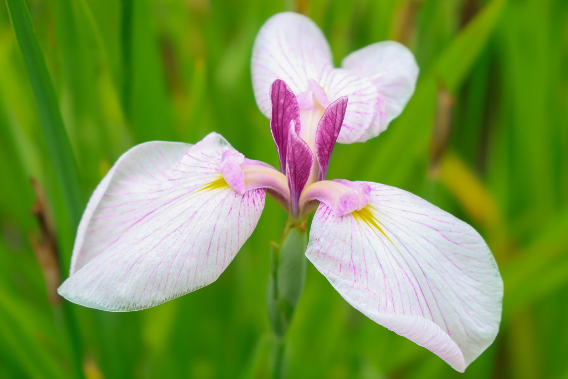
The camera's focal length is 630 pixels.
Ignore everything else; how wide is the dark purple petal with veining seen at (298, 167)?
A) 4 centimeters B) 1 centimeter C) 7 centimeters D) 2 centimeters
B) 1 centimeter
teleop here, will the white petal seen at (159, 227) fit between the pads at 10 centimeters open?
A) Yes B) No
A) Yes
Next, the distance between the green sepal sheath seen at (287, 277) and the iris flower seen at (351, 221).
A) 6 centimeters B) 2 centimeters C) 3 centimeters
C) 3 centimeters
